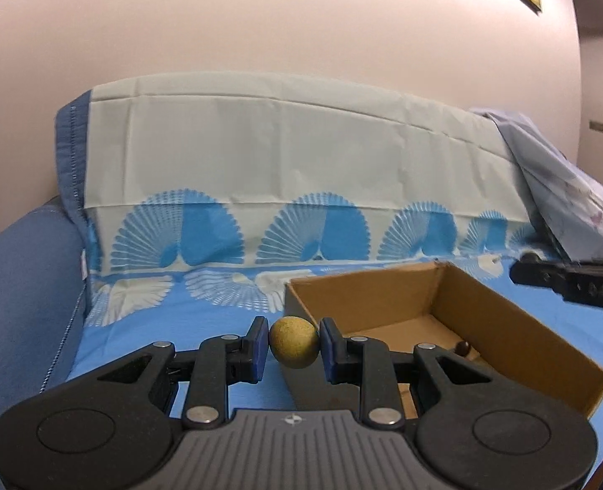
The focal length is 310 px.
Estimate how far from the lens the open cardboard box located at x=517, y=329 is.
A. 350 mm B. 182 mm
A.
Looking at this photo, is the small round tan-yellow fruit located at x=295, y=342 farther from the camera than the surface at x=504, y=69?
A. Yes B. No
B.
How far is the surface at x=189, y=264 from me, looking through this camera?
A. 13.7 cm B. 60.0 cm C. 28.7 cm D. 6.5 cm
B.
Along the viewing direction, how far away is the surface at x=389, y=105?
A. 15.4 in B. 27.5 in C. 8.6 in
B.
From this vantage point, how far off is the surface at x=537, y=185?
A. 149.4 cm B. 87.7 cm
B.
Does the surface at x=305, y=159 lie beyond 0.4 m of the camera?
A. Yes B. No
A.
